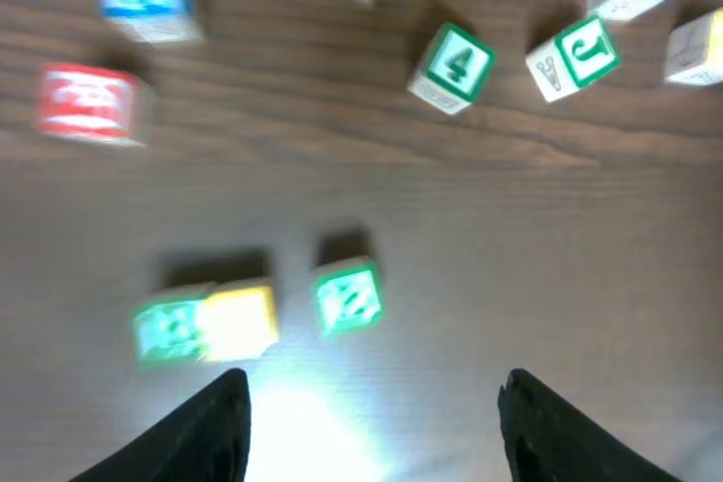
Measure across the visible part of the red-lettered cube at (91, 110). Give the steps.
Actual size ≈ 3.3 cm
Endpoints: (87, 141), (97, 68)
Apparent size = sqrt((97 - 87)^2 + (141 - 68)^2) = 74 px
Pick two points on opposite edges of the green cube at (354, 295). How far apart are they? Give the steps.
Actual size ≈ 3.3 cm
Endpoints: (316, 303), (380, 290)
Apparent size = sqrt((380 - 316)^2 + (303 - 290)^2) = 65 px
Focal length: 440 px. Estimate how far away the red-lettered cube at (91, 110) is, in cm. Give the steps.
Distance = focal length * actual size / apparent size = 440 * 3.3 / 74 = 19.6 cm
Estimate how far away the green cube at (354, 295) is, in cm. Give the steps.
Distance = focal length * actual size / apparent size = 440 * 3.3 / 65 = 22.3 cm
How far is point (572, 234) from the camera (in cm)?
26.7
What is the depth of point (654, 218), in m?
0.27
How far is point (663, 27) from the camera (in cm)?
26.3
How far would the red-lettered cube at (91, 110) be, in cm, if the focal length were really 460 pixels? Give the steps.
Distance = focal length * actual size / apparent size = 460 * 3.3 / 74 = 20.5 cm
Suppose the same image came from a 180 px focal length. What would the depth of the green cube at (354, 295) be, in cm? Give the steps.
Distance = focal length * actual size / apparent size = 180 * 3.3 / 65 = 9.1 cm
